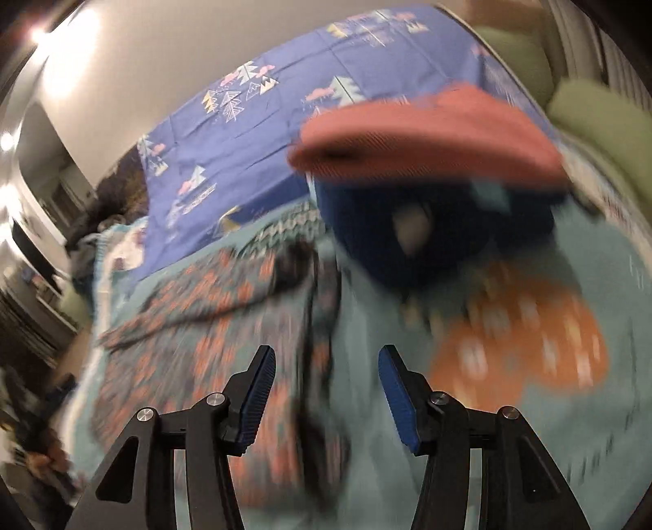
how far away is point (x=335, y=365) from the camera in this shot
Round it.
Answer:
17 centimeters
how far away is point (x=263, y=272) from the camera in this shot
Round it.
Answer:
27 centimeters
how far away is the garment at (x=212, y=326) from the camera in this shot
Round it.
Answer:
25 centimeters
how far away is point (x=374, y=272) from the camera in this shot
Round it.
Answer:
18 centimeters
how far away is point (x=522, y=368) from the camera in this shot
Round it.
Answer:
12 centimeters
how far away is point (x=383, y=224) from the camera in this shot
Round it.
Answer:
15 centimeters
